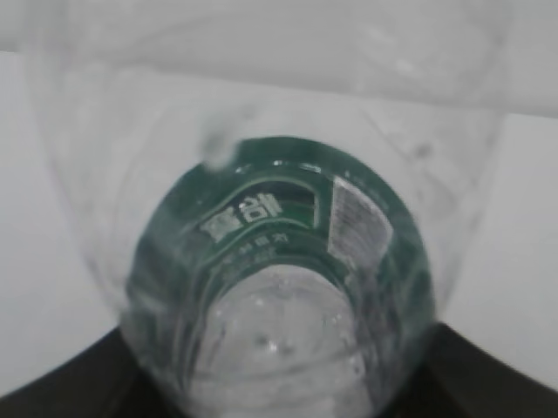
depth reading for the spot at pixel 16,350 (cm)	15.8
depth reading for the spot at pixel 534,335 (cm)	17.4
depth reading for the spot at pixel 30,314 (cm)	17.1
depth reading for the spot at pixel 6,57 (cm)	36.7
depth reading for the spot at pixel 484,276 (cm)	19.9
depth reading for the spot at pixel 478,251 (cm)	21.2
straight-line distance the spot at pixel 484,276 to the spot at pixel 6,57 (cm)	39.9
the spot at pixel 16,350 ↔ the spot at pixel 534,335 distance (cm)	20.0
